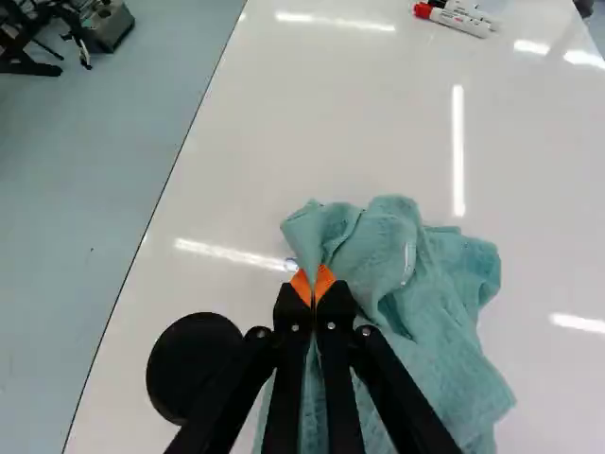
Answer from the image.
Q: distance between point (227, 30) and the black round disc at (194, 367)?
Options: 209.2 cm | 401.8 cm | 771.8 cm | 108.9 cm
209.2 cm
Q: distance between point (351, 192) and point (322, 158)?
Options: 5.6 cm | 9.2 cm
5.6 cm
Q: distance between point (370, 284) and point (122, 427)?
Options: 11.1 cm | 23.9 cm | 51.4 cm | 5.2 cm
23.9 cm
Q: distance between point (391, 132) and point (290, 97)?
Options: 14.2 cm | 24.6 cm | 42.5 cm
14.2 cm
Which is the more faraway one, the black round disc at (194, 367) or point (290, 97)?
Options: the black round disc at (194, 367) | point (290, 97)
point (290, 97)
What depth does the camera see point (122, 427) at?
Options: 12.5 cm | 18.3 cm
18.3 cm
